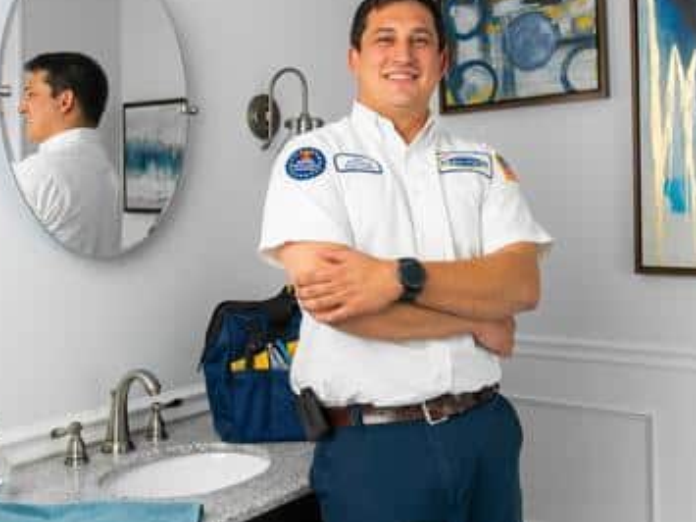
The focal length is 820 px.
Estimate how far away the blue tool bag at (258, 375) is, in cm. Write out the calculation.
Edges: (249, 300), (254, 443)
Actual size ~ 32.7 cm
Size in pixels = sqrt((254 - 249)**2 + (443 - 300)**2) = 143 px
Depth = focal length * actual size / size in pixels = 820 * 32.7 / 143 = 187.5 cm
